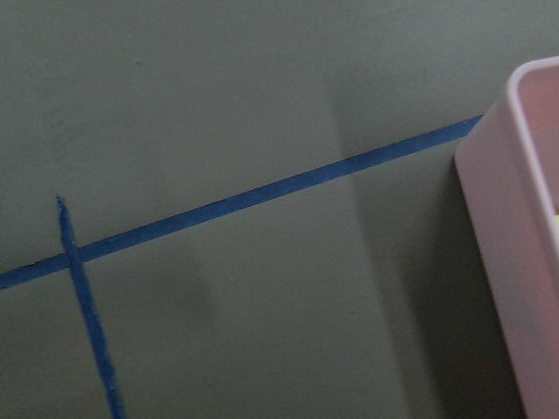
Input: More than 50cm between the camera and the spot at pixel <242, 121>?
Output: Nope
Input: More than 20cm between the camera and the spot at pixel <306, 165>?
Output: Yep
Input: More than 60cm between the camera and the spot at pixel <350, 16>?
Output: Nope
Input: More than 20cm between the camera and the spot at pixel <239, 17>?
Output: Yep
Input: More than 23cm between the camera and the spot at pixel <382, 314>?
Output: Yep
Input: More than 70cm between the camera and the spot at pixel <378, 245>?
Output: Nope
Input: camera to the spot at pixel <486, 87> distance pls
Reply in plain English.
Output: Estimated at 30.9cm.
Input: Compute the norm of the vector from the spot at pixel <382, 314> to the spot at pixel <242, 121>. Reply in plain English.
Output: I'd say 15.1cm.
